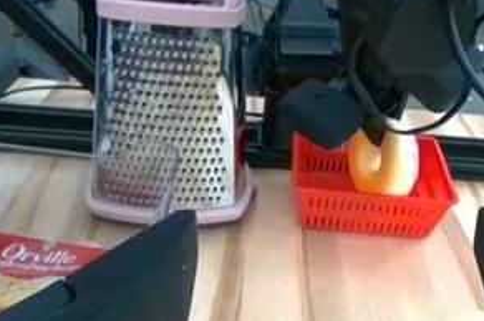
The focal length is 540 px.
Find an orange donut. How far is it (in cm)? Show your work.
Location: (385, 166)
Opposite edges: (348, 162), (418, 162)
Span in pixels = 418 - 348 = 70 px
Actual span ≈ 6.5 cm
Depth = focal length · actual span / span in pixels = 540 · 6.5 / 70 = 50.1 cm
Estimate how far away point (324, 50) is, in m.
0.524
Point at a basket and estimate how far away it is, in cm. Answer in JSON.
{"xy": [340, 209], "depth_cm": 50.4}
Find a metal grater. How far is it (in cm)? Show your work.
Location: (171, 110)
Opposite edges: (99, 68), (236, 74)
Span in pixels = √((236 - 99)² + (74 - 68)²) = 137 px
Actual span ≈ 11.4 cm
Depth = focal length · actual span / span in pixels = 540 · 11.4 / 137 = 44.9 cm
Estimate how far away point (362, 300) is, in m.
0.445
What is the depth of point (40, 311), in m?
0.065
